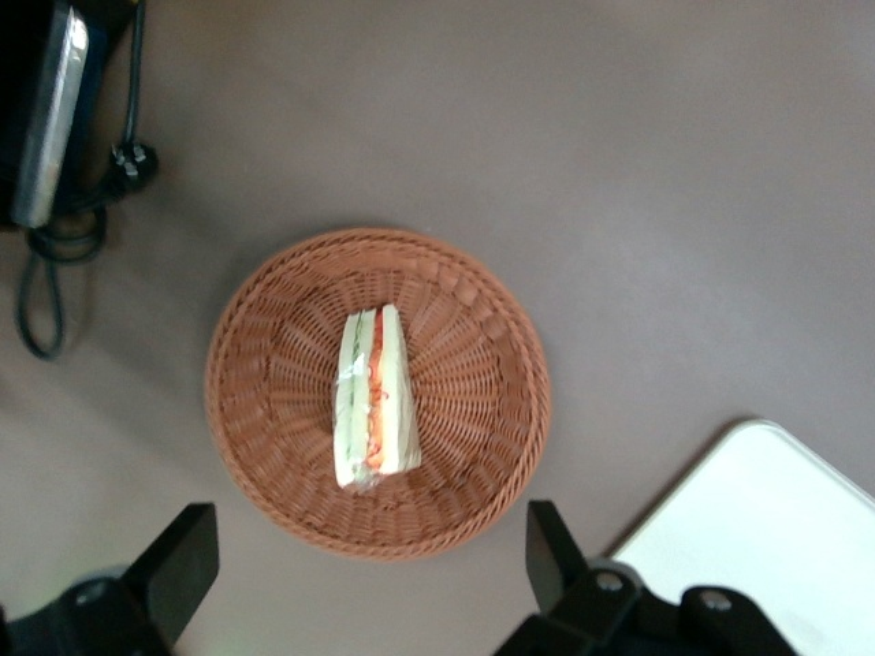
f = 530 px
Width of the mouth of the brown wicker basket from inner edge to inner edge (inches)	10.9
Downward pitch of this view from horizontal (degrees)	79
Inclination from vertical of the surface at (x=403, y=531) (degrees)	39
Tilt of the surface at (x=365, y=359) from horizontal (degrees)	50
